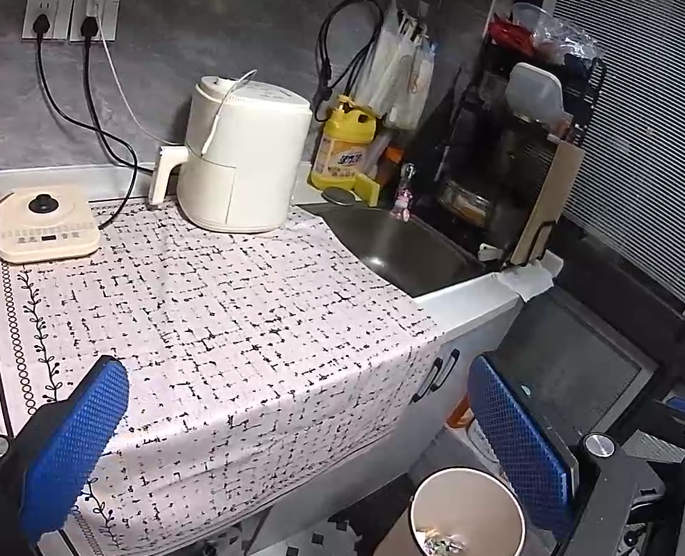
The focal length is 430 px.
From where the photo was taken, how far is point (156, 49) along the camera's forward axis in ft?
2.175

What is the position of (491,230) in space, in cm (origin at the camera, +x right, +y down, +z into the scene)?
(35.8, -10.7, 97.9)

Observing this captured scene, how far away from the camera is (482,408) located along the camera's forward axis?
11.2cm

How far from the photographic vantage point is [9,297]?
0.444m

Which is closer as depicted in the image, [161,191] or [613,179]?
[161,191]

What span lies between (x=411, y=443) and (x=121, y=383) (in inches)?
45.21

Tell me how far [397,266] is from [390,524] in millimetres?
837

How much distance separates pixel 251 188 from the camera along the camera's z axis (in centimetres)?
71.1

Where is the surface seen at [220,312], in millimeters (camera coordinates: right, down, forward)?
(-168, 50, 577)

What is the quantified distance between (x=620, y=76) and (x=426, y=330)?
0.852 metres

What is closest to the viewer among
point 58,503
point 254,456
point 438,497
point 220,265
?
point 58,503

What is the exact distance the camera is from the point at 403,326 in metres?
0.681

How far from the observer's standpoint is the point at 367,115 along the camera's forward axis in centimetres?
102.1

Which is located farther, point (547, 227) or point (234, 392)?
point (547, 227)

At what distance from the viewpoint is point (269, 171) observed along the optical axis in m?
0.709

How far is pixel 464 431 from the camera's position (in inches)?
49.31

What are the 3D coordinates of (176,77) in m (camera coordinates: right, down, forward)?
(-0.320, -0.390, 0.725)

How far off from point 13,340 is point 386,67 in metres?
0.956

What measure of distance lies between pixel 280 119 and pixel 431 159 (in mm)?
569

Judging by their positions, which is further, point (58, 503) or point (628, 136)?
point (628, 136)

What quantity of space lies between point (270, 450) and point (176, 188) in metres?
0.564

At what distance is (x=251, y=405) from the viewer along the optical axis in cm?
46.3

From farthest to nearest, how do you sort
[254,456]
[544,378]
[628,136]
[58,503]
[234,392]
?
[544,378] → [628,136] → [254,456] → [234,392] → [58,503]
